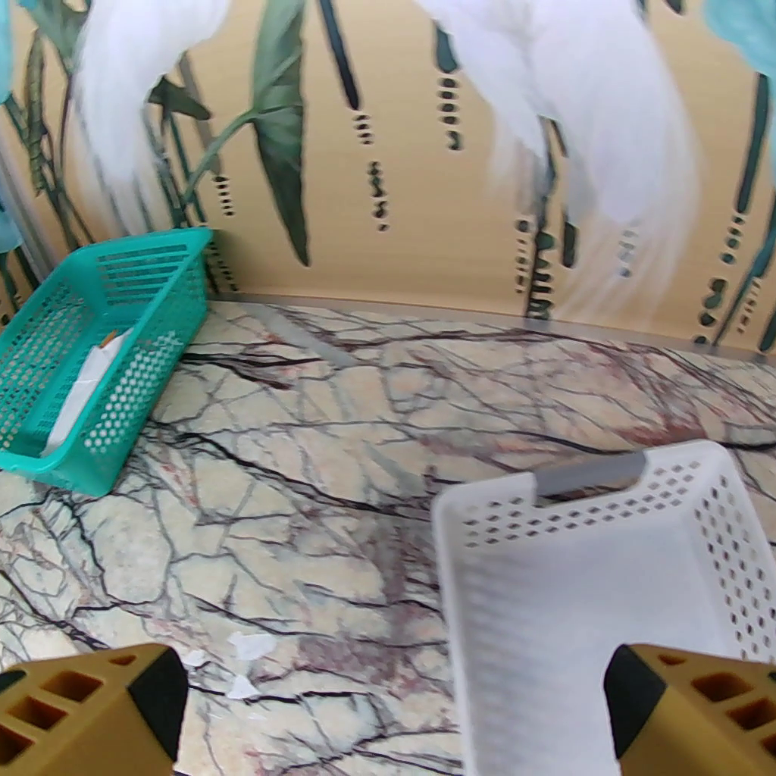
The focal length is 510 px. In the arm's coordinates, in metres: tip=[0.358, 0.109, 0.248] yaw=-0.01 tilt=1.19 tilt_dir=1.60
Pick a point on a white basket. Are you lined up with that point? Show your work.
White basket: pixel (493, 500)
Where the gripper would land if it went straight down: (442, 718)
Offset right in the image ≈ 0.038 m
Offset up in the image ≈ 0.128 m
Image right, in the arm's axes = (cos(yaw), sin(yaw)) = (cos(-0.01), sin(-0.01)) = (1.000, -0.010)
Image up, in the arm's axes = (-sin(yaw), cos(yaw)) = (0.010, 1.000)
Move = offset right * image right + offset up * image up = 0.038 * (1.000, -0.010) + 0.128 * (0.010, 1.000) = (0.039, 0.128) m
New position = tip + move = (0.358, 0.109) + (0.039, 0.128) = (0.397, 0.237) m
Length of the move = sqrt(0.039^2 + 0.128^2) = 0.134 m
Lined up (within 0.02 m)? 0.134 >= 0.02, so no
